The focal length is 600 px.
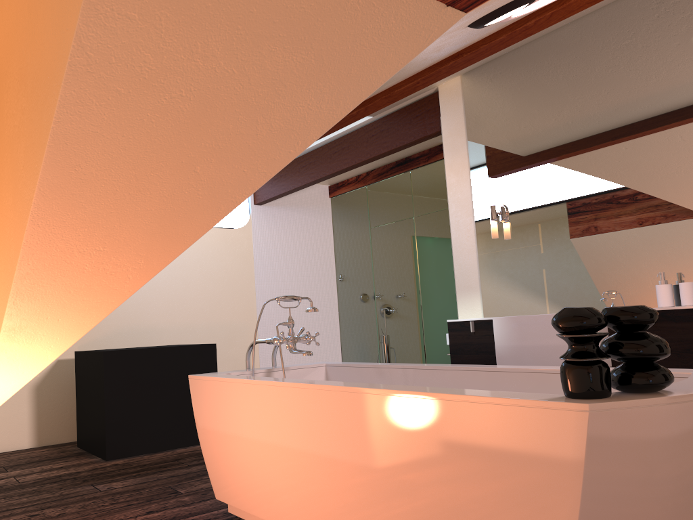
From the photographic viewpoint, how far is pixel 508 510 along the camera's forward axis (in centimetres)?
144

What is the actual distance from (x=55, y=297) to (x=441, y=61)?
2038 millimetres

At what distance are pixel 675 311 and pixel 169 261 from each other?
84.8 inches

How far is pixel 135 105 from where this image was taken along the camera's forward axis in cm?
128

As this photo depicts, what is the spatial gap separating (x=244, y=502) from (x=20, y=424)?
3238 mm

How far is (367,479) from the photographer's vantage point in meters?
1.86

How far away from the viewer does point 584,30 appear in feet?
11.2

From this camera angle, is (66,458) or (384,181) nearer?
(66,458)

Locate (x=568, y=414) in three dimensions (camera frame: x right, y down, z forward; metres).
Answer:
(0.48, 0.28, 1.30)

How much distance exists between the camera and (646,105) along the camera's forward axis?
3112 mm

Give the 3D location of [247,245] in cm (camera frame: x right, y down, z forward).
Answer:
(-105, -41, 632)

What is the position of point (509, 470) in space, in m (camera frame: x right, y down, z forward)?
(0.39, 0.45, 1.43)

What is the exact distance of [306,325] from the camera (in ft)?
21.9

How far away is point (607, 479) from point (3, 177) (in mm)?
1773

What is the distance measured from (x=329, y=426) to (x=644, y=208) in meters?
2.13

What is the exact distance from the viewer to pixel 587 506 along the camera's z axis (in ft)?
4.24

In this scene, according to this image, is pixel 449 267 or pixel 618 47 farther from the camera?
pixel 449 267

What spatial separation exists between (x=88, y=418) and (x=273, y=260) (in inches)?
102

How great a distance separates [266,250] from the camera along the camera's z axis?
645 centimetres

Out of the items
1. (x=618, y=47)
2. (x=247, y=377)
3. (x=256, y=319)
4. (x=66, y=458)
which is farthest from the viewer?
(x=256, y=319)

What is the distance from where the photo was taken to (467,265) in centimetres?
405

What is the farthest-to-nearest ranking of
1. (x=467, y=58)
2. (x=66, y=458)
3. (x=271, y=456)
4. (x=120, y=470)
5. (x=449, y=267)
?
1. (x=449, y=267)
2. (x=66, y=458)
3. (x=120, y=470)
4. (x=467, y=58)
5. (x=271, y=456)

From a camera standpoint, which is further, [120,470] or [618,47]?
[120,470]
